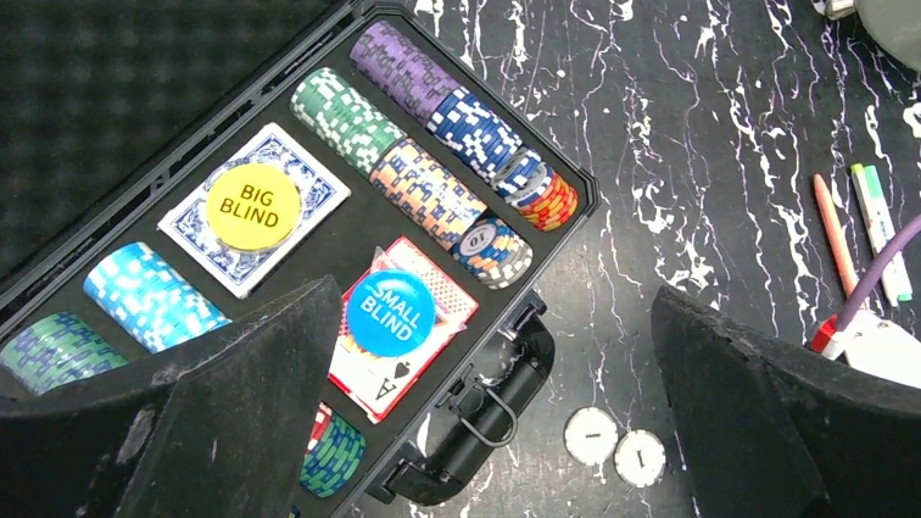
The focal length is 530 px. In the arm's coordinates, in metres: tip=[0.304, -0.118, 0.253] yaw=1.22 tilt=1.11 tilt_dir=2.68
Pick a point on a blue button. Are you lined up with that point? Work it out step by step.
Blue button: at (392, 307)
Going straight down, the gripper lands at: (433, 323)
Offset right in the image ≈ -0.024 m
Offset up in the image ≈ 0.008 m
Image right, in the arm's axes = (cos(yaw), sin(yaw)) = (cos(1.22), sin(1.22)) = (0.344, 0.939)
Image up, in the arm's axes = (-sin(yaw), cos(yaw)) = (-0.939, 0.344)
Move = offset right · image right + offset up · image up = -0.024 · (0.344, 0.939) + 0.008 · (-0.939, 0.344) = (-0.016, -0.020) m
Target = tip + move = (0.304, -0.118) + (-0.016, -0.020) = (0.288, -0.138) m
Length of the move = √((-0.016)² + (-0.020)²) = 0.026 m
Lined up (within 0.02 m)? 0.026 ≥ 0.02, so no
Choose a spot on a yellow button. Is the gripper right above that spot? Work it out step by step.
Yellow button: at (252, 195)
Going straight down, the gripper lands at: (433, 323)
Offset right in the image ≈ -0.105 m
Offset up in the image ≈ 0.070 m
Image right, in the arm's axes = (cos(yaw), sin(yaw)) = (cos(1.22), sin(1.22)) = (0.344, 0.939)
Image up, in the arm's axes = (-sin(yaw), cos(yaw)) = (-0.939, 0.344)
Move = offset right · image right + offset up · image up = -0.105 · (0.344, 0.939) + 0.070 · (-0.939, 0.344) = (-0.102, -0.075) m
Target = tip + move = (0.304, -0.118) + (-0.102, -0.075) = (0.202, -0.193) m
Length of the move = √((-0.102)² + (-0.075)²) = 0.127 m
Lined up (within 0.02 m)? 0.127 ≥ 0.02, so no
